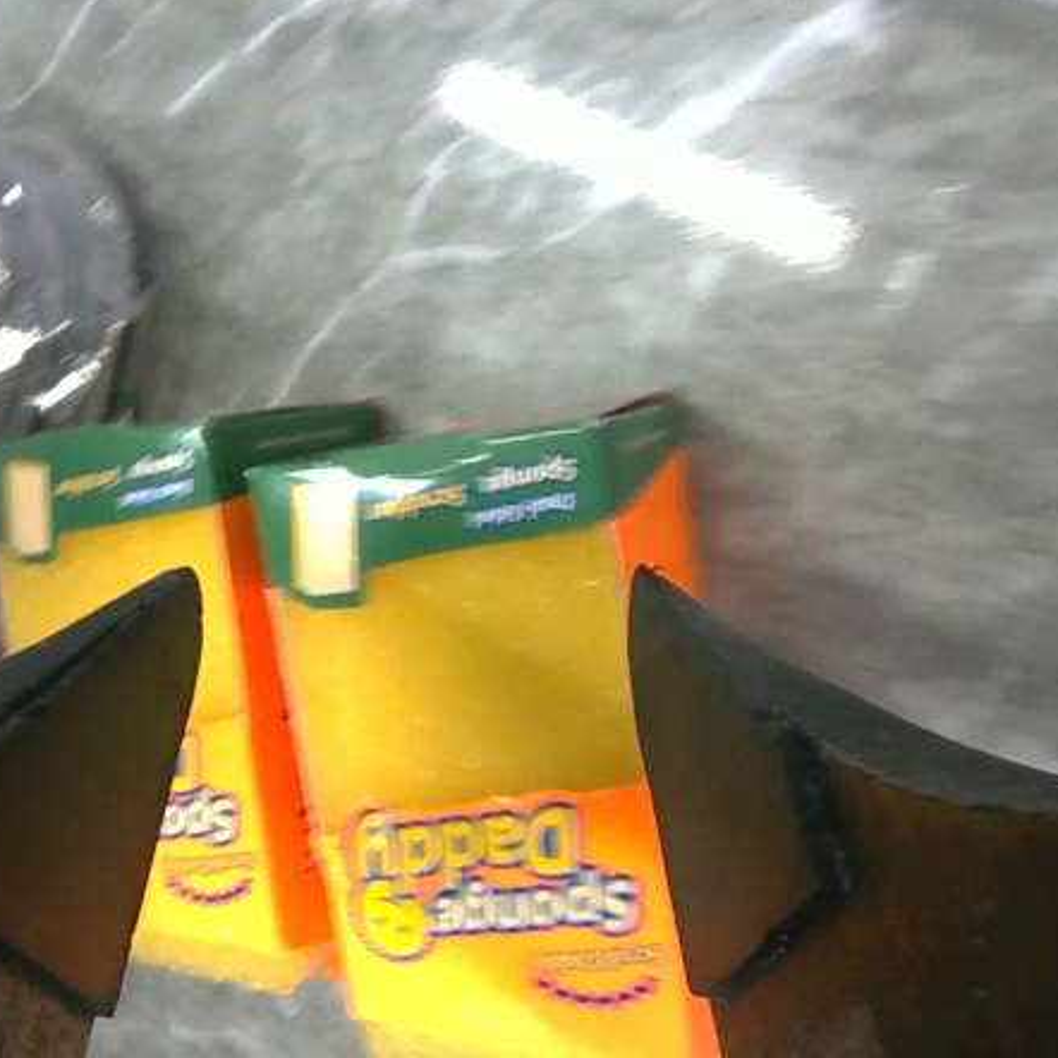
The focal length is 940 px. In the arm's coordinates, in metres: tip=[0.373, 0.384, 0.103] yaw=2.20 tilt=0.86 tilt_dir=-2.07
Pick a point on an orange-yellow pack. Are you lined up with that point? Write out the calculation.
Orange-yellow pack: at (453, 568)
Spot straight below the gripper: (459, 572)
Offset right in the image ≈ -0.002 m
Offset up in the image ≈ 0.001 m
Image right, in the arm's axes = (cos(yaw), sin(yaw)) = (cos(2.20), sin(2.20)) = (-0.589, 0.808)
Image up, in the arm's axes = (-sin(yaw), cos(yaw)) = (-0.808, -0.589)
Move = offset right × image right + offset up × image up = -0.002 × (-0.589, 0.808) + 0.001 × (-0.808, -0.589) = (0.000, -0.002) m
New position = tip + move = (0.373, 0.384) + (0.000, -0.002) = (0.373, 0.382) m
Length of the move = √(0.000² + (-0.002)²) = 0.002 m
Lined up (within 0.02 m)? 0.002 < 0.02, so yes
